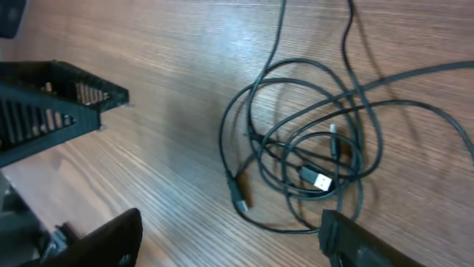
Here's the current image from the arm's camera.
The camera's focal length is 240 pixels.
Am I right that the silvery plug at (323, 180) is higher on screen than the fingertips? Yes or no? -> yes
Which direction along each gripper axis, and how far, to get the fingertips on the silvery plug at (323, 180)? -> right by 81 millimetres, down by 60 millimetres and forward by 111 millimetres
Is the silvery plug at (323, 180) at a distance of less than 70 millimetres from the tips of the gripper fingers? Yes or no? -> no
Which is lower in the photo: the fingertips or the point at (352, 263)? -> the point at (352, 263)
